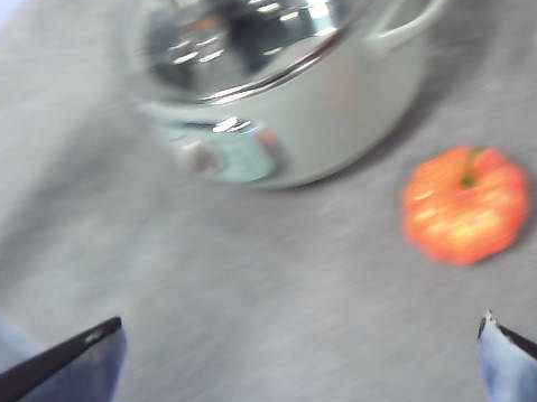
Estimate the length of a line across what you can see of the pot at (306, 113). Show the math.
Actual size ≈ 24.1 cm
Opposite edges: (125, 77), (424, 77)
Size in the image = 424 - 125 = 299 px
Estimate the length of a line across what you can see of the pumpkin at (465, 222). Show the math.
Actual size ≈ 8.3 cm
Opposite edges: (465, 147), (465, 264)
Size in the image = 264 - 147 = 117 px
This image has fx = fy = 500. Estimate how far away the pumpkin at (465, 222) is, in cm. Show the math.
Distance = focal length * actual size / size in the image = 500 * 8.3 / 117 = 35.5 cm
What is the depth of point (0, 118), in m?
0.672
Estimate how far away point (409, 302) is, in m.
0.378
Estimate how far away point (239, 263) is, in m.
0.445
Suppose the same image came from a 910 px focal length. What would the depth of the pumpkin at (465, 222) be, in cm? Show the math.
Distance = focal length * actual size / size in the image = 910 * 8.3 / 117 = 64.6 cm
